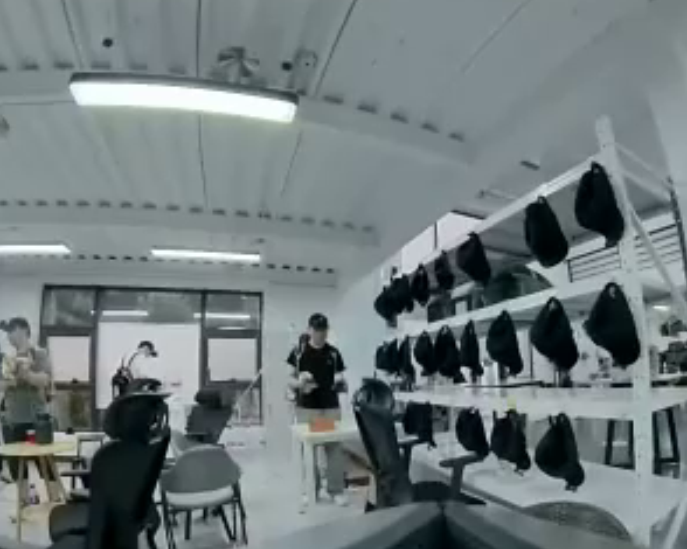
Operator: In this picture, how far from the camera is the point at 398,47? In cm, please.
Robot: 185.3 centimeters.
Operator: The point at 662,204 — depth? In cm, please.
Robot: 116.5 centimeters.
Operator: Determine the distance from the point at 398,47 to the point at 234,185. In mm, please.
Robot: 2029 millimeters.
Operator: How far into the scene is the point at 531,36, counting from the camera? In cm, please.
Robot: 160.3 centimeters.
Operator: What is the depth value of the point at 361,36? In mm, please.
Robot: 1799 millimeters.
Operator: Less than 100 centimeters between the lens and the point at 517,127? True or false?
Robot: False.
